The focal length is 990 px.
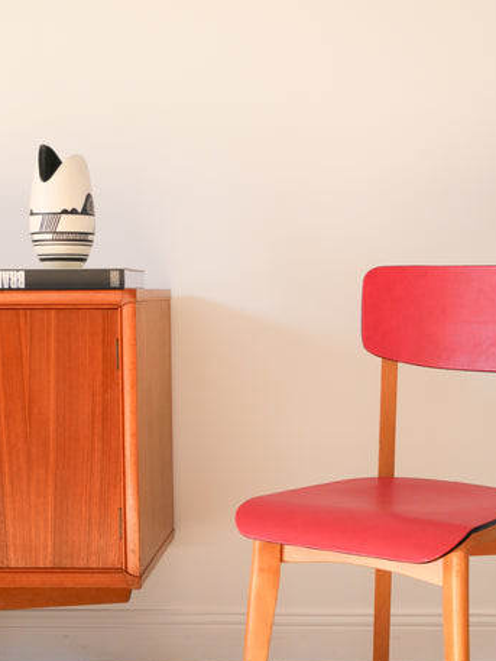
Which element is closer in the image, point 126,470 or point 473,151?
point 126,470

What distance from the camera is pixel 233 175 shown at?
7.00 feet

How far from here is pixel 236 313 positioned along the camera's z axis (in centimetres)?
215

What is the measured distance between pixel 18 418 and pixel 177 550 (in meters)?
0.57

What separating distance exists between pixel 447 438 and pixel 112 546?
0.78 metres

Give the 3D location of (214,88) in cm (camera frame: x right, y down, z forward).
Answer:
(-7, -51, 213)

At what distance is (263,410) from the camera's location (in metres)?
2.16

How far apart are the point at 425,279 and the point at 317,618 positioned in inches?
31.9

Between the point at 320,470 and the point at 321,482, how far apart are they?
29 mm

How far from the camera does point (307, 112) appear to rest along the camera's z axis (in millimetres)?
2110

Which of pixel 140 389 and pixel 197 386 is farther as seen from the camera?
pixel 197 386

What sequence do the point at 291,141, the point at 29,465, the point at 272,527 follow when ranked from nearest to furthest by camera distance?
the point at 272,527 < the point at 29,465 < the point at 291,141

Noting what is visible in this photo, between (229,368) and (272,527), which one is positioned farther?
(229,368)

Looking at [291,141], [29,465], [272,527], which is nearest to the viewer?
[272,527]

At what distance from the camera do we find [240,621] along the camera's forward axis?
7.05ft

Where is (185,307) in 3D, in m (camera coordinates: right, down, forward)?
(-0.13, -0.05, 2.16)

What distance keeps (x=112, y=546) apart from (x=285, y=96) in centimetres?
100

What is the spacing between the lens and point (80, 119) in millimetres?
2156

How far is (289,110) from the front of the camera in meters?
2.11

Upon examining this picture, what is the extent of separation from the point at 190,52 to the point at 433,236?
64cm

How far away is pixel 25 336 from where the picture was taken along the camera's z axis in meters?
1.78

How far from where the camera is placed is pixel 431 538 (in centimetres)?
137

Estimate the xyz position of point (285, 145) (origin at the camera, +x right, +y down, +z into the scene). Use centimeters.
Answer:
(8, -39, 212)
